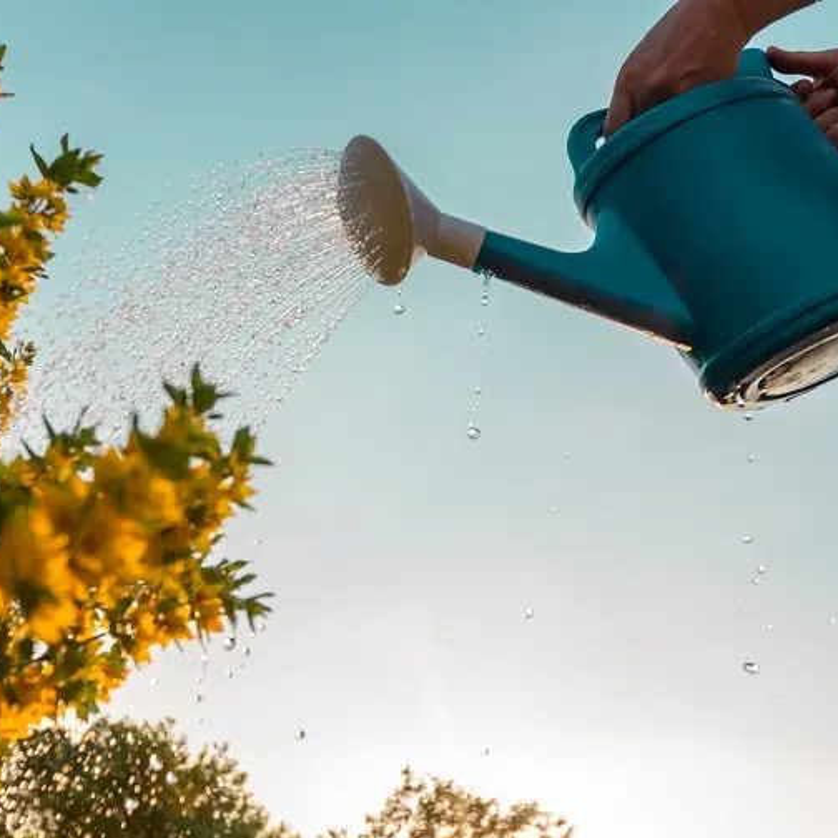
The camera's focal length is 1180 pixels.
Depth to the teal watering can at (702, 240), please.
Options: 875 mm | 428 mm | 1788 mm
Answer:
875 mm
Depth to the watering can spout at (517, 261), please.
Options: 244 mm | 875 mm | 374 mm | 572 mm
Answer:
875 mm
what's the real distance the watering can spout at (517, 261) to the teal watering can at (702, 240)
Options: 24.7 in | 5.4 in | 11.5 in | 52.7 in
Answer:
5.4 in
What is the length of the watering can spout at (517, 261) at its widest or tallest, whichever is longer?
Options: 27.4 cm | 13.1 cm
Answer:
27.4 cm
